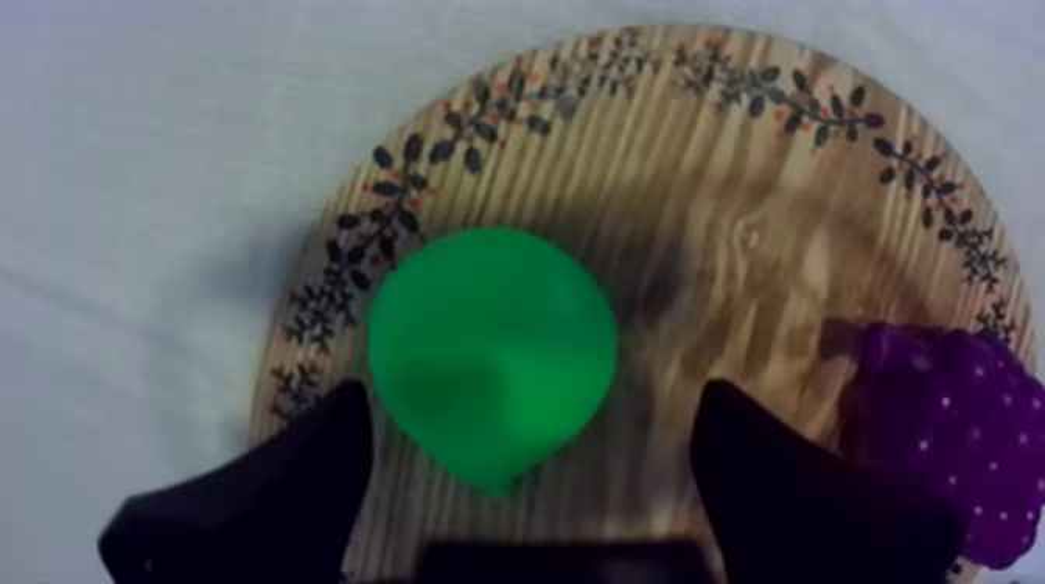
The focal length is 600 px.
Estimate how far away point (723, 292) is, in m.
0.206
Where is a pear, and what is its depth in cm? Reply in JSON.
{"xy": [490, 350], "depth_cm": 15.0}
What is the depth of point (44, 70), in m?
0.212
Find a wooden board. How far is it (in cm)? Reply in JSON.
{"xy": [748, 202], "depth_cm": 20.2}
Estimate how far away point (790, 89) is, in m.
0.192
